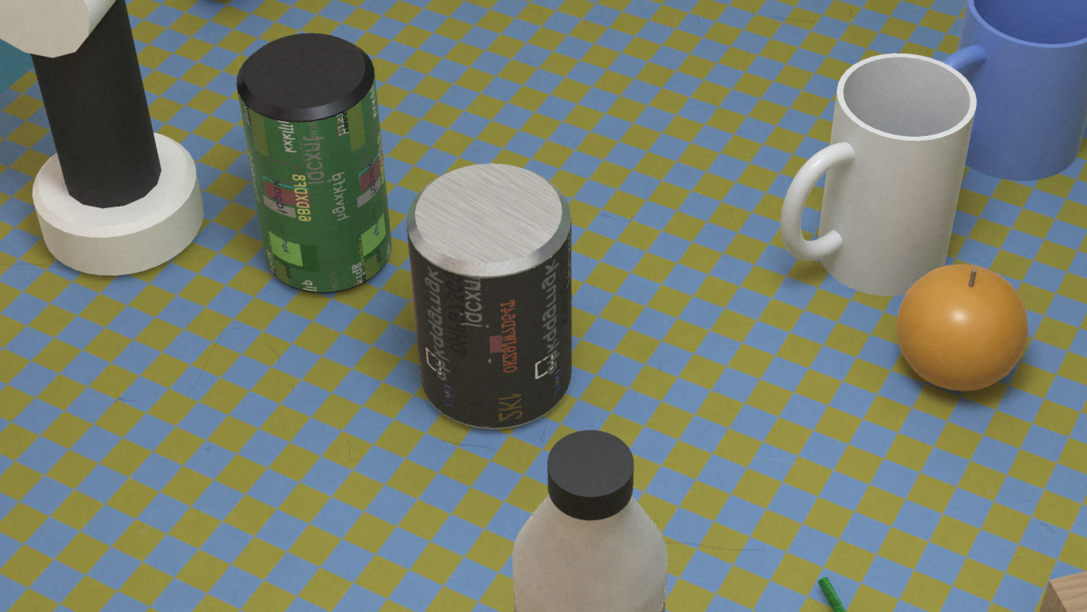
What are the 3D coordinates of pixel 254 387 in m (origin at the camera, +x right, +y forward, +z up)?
(-0.142, 0.899, -0.040)

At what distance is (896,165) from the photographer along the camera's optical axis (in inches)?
34.46

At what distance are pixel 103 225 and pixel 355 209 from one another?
132 millimetres

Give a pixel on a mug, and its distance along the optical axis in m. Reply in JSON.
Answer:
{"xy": [887, 174], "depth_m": 0.880}

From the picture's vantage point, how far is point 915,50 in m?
1.079

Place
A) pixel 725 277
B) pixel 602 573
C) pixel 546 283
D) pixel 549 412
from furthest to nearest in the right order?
pixel 725 277 → pixel 549 412 → pixel 546 283 → pixel 602 573

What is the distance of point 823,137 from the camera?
1024 mm

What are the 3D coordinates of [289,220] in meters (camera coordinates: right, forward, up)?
(-0.125, 0.905, 0.042)

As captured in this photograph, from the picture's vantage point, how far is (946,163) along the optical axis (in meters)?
0.879

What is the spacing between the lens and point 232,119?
3.422 ft

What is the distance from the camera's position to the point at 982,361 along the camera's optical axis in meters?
0.856

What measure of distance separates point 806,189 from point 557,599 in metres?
0.303

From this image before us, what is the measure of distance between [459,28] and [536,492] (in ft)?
1.174

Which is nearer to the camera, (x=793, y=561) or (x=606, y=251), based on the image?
(x=793, y=561)

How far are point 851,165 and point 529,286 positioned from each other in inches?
7.29

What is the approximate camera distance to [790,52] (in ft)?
3.539

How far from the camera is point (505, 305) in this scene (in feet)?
2.670

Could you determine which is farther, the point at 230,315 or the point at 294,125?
the point at 230,315
